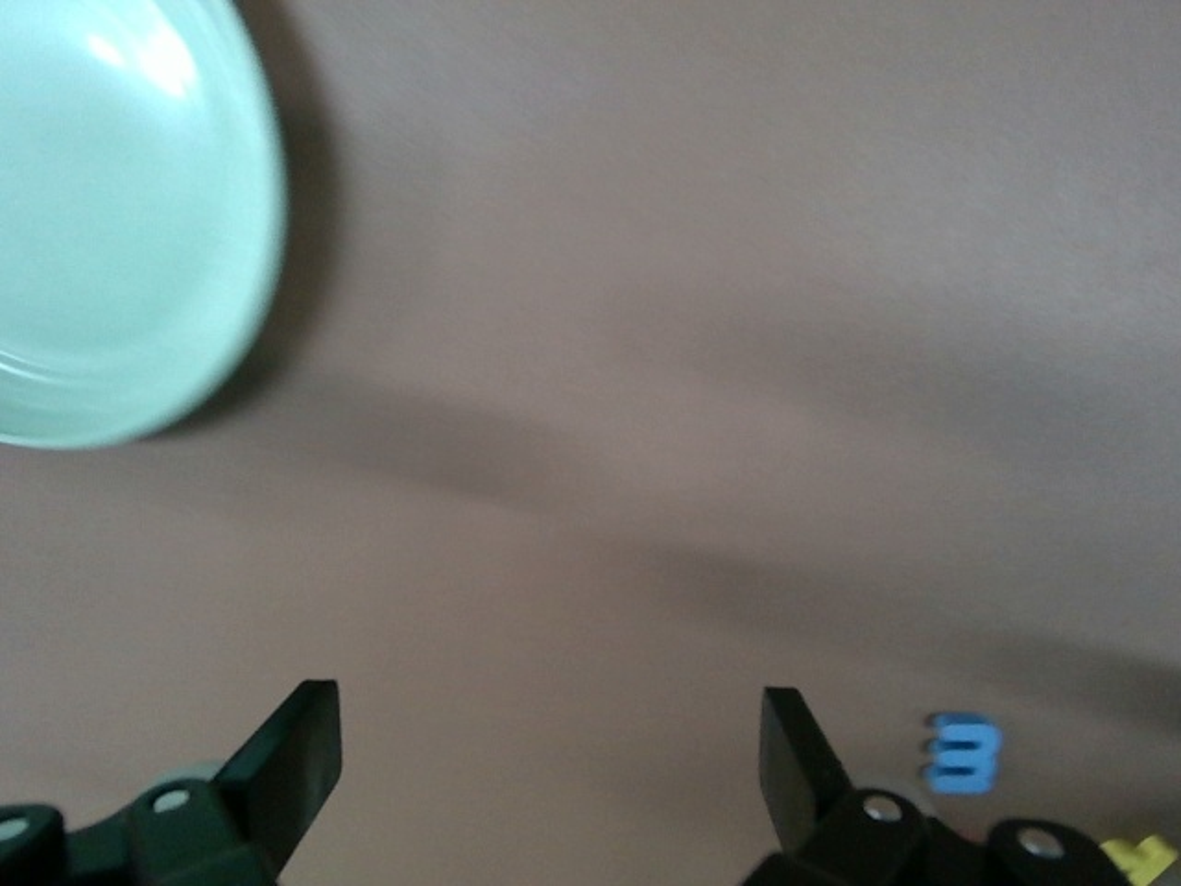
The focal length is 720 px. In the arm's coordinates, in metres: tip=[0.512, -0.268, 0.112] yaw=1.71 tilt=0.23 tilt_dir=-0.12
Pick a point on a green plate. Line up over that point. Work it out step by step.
Green plate: at (141, 155)
Going straight down, the gripper lands at: (588, 512)
Error right in the image ≈ -0.149 m
Error up in the image ≈ 0.135 m
Image right, in the arm's axes = (cos(yaw), sin(yaw)) = (cos(1.71), sin(1.71)) = (-0.139, 0.990)
Image up, in the arm's axes = (-sin(yaw), cos(yaw)) = (-0.990, -0.139)
Move = error right × image right + error up × image up = -0.149 × (-0.139, 0.990) + 0.135 × (-0.990, -0.139) = (-0.113, -0.166) m
Goal = tip + move = (0.512, -0.268) + (-0.113, -0.166) = (0.399, -0.434) m
Distance to move = √((-0.113)² + (-0.166)²) = 0.201 m
Lined up already (within 0.02 m)? 0.201 ≥ 0.02, so no
